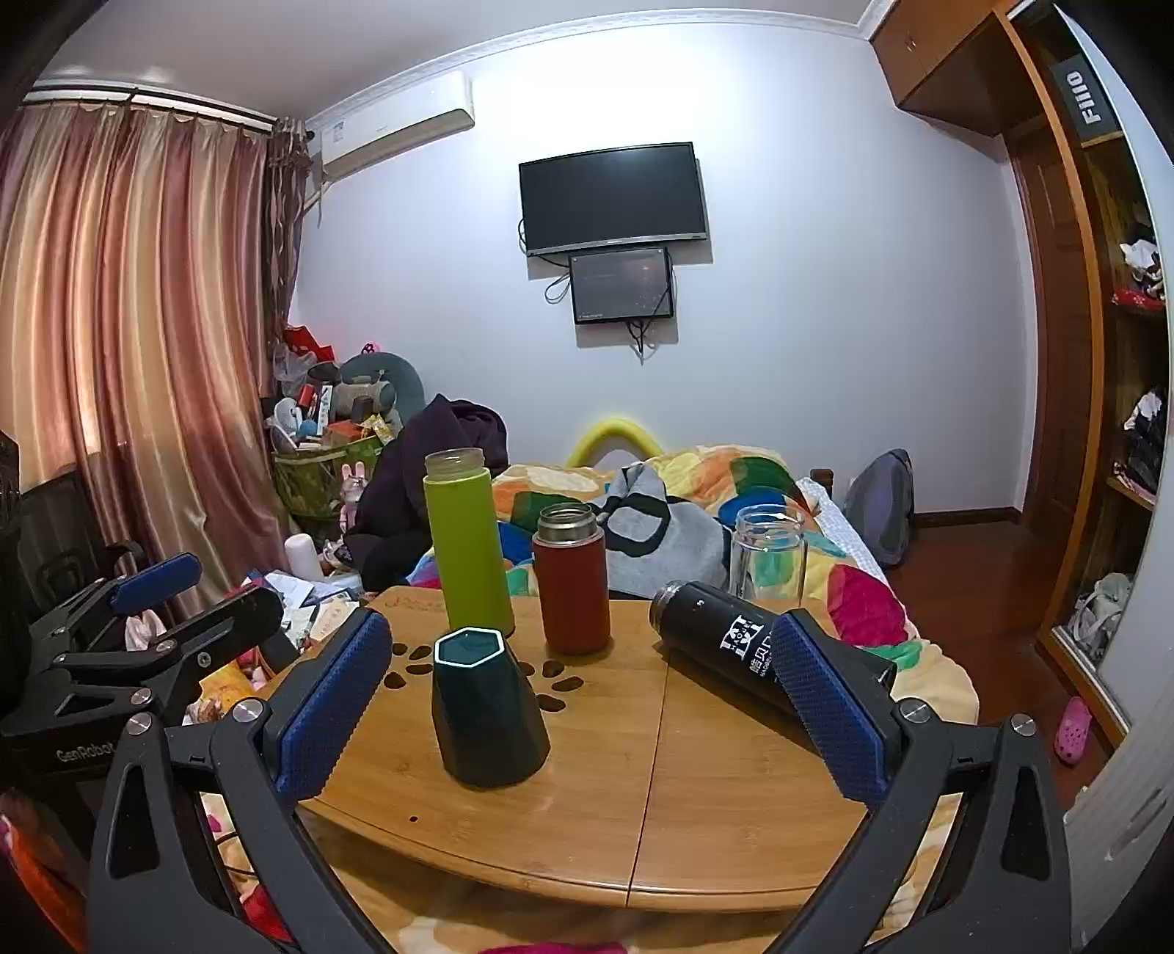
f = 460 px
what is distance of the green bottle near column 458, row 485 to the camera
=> About 378 mm
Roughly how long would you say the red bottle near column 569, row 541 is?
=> About 134 mm
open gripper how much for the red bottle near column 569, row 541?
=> About 58 mm
